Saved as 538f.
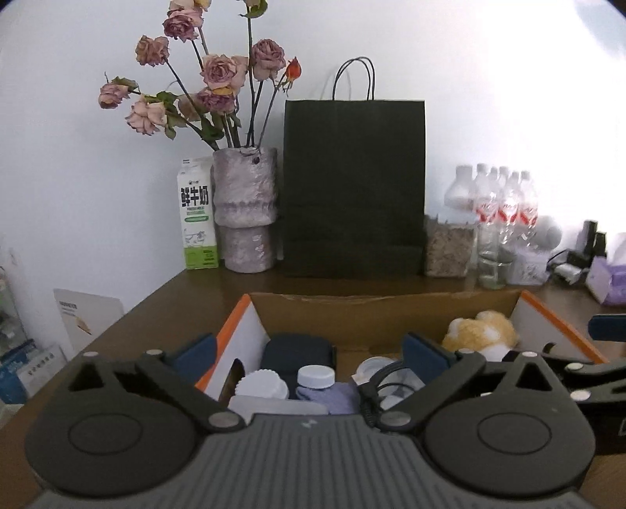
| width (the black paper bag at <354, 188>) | 25.4 cm |
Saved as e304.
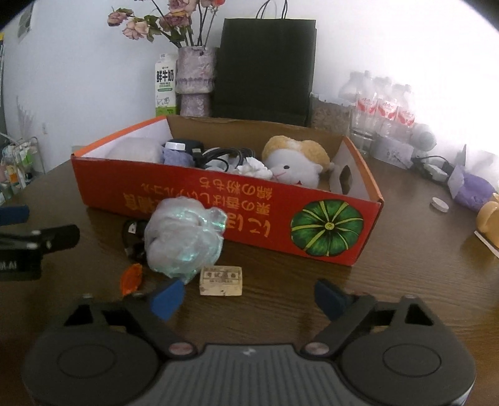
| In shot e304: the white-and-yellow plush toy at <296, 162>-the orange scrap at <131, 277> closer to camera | the orange scrap |
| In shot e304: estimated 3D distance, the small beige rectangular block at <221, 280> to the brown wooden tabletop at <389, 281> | 15.7 cm |
